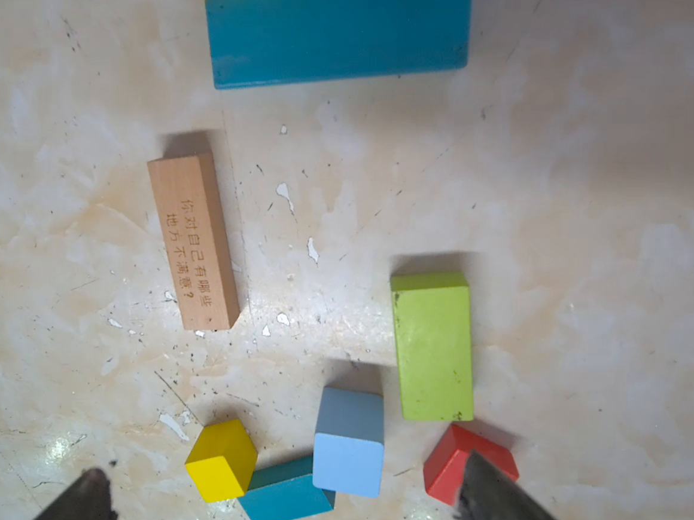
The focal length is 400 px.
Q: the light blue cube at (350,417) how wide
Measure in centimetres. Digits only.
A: 3.0
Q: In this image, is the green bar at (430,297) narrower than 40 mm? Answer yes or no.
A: Yes
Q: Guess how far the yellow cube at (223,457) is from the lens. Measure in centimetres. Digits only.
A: 20.0
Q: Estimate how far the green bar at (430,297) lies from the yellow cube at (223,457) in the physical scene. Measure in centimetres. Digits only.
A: 12.4
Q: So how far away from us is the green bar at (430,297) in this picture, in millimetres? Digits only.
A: 162
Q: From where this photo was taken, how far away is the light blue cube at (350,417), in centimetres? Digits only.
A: 18.6
